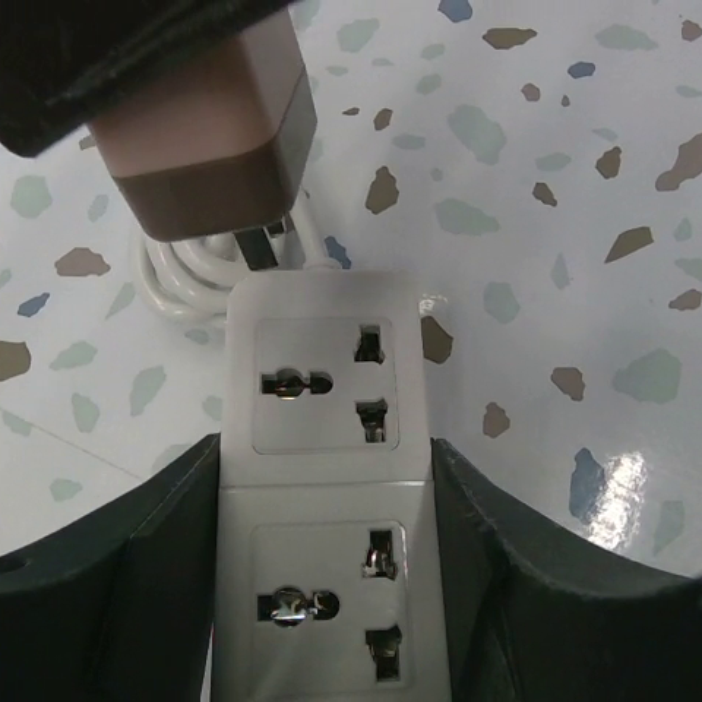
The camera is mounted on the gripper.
**how far from the white power strip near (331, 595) are the gripper tips right now
Measure in cm. Roughly is fine. Don't use digits.**
four centimetres

